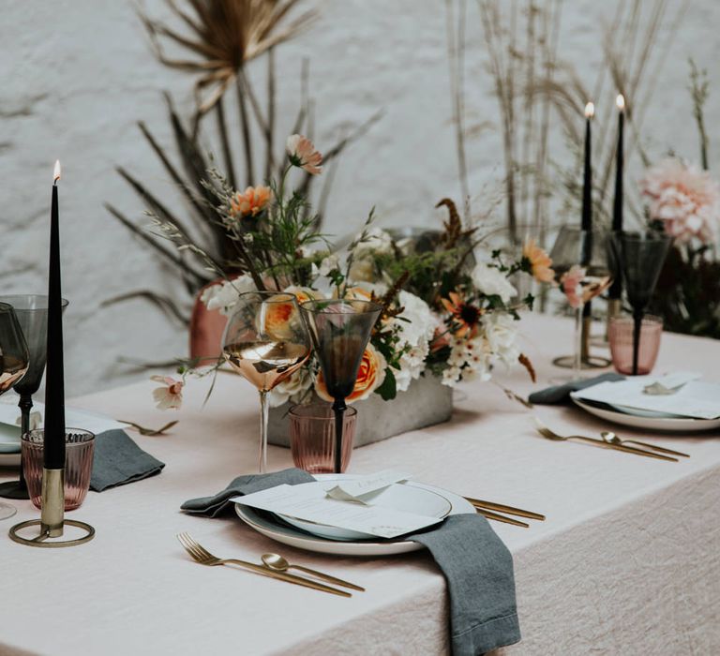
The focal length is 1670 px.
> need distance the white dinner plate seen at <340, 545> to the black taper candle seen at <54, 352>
1.2 feet
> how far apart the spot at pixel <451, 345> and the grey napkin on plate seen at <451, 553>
2.0 feet
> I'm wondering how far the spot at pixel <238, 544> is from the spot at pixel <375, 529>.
0.5 feet
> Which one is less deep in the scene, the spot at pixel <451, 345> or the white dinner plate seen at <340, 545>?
The white dinner plate seen at <340, 545>
